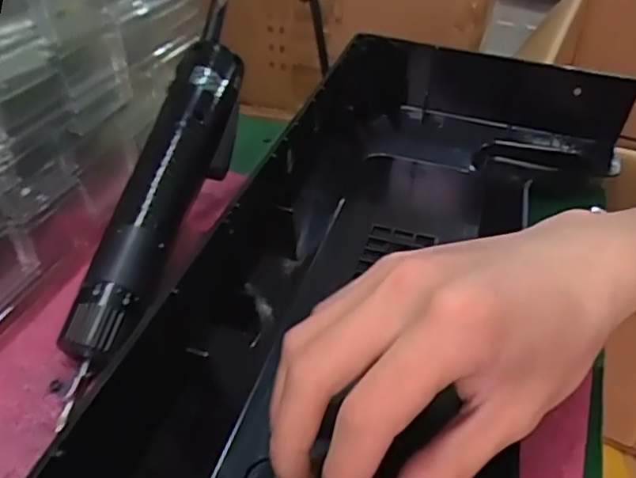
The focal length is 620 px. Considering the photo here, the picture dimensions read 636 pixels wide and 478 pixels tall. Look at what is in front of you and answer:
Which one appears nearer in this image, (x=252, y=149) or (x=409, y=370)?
(x=409, y=370)

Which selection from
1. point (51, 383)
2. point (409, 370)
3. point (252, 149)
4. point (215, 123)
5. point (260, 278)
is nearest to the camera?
point (409, 370)

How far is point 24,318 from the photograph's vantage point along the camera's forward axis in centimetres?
31.1

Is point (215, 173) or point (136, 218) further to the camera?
point (215, 173)

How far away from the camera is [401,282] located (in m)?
0.210

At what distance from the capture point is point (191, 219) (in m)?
0.387

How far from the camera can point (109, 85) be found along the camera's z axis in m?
0.353

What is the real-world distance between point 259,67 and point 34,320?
2.675ft

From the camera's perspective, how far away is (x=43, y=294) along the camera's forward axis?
1.068ft

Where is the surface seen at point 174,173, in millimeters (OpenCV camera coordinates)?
(-74, -34, 322)

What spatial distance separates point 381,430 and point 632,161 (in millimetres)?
336

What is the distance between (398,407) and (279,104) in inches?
37.76

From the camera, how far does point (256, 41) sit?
3.385 feet

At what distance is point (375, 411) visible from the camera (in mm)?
191

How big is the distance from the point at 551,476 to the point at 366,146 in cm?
25.7

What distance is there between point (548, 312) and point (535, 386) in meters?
0.026

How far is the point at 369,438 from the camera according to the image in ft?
0.628

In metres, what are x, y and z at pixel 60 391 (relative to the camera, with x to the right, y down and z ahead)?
(-0.114, 0.067, 0.275)

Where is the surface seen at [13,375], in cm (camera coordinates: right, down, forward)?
(-13.8, 6.2, 28.1)

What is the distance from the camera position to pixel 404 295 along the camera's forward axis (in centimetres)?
20.7

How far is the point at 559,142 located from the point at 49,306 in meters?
0.356

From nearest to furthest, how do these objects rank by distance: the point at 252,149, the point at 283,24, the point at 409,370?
the point at 409,370 → the point at 252,149 → the point at 283,24
